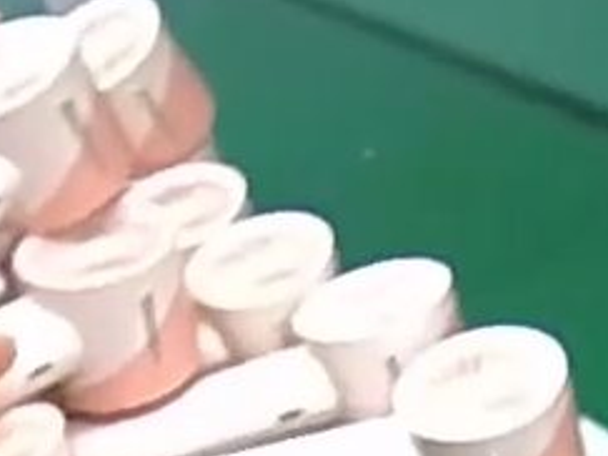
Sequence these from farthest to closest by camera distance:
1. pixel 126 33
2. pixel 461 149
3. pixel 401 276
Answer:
1. pixel 461 149
2. pixel 126 33
3. pixel 401 276

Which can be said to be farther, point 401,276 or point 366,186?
point 366,186

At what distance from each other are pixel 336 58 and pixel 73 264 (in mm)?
297

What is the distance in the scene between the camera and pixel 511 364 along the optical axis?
0.598 meters

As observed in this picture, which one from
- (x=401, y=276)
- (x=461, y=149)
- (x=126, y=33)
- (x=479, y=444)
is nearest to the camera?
(x=479, y=444)

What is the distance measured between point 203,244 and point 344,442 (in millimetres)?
145

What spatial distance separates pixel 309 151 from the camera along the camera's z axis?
891 millimetres

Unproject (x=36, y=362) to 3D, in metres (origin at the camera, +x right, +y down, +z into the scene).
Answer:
(-0.102, 0.051, 0.633)

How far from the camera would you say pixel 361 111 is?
89.4cm

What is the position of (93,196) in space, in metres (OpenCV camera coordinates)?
(-0.083, -0.012, 0.651)

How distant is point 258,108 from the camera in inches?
35.59

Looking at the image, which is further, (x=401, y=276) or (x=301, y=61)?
(x=301, y=61)

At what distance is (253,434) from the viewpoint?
25.30 inches

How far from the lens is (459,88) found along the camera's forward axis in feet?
2.899

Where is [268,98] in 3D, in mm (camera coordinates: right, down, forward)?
(-19, -71, 905)

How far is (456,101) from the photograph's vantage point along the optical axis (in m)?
0.882

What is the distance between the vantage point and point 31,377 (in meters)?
0.629

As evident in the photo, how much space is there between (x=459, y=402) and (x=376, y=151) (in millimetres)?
310

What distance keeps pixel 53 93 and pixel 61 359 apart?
10.1cm

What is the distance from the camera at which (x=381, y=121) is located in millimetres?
888

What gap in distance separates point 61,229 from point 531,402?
20.0cm

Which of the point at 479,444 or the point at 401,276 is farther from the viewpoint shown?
the point at 401,276

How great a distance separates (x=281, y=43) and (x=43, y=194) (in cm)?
29.8
